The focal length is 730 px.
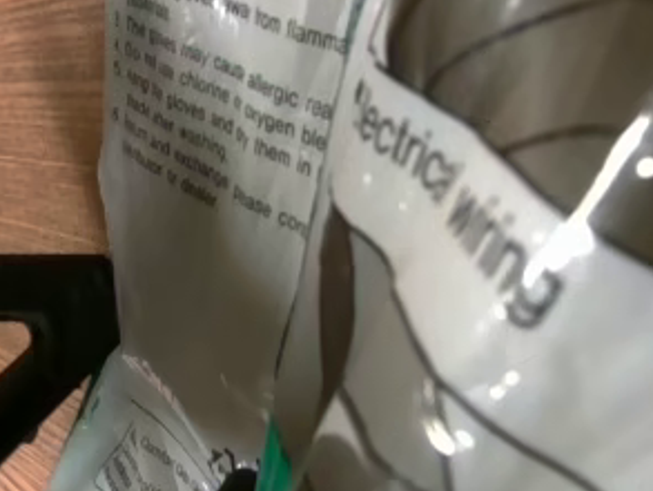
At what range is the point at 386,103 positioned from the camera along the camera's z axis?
7.2 centimetres

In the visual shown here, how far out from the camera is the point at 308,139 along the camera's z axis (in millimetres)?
89

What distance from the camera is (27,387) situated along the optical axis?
0.118 m

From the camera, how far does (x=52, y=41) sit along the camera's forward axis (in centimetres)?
14.5

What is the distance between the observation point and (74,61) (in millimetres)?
139

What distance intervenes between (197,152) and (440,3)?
0.048 m

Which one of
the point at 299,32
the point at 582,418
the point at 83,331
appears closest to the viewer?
the point at 582,418

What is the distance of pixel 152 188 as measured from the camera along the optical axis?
114 millimetres

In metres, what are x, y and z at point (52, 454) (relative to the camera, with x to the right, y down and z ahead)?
(-0.066, 0.050, 0.174)

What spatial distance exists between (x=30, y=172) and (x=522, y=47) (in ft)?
0.420

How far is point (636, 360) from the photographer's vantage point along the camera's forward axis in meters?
0.055

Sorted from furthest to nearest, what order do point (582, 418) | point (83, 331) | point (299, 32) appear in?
point (83, 331) → point (299, 32) → point (582, 418)

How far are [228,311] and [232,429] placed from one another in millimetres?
18

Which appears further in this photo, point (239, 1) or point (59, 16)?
point (59, 16)

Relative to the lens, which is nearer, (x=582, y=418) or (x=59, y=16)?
(x=582, y=418)

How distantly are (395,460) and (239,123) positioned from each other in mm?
51

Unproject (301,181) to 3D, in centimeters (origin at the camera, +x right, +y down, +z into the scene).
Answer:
(-0.3, -0.8, 9.1)

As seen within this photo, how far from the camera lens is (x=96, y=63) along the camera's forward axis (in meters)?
0.133

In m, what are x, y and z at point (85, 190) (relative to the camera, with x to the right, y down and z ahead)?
(-0.048, -0.011, 0.143)

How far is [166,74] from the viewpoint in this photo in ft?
0.347

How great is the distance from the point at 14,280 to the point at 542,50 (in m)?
0.091

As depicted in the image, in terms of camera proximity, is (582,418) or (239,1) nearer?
(582,418)
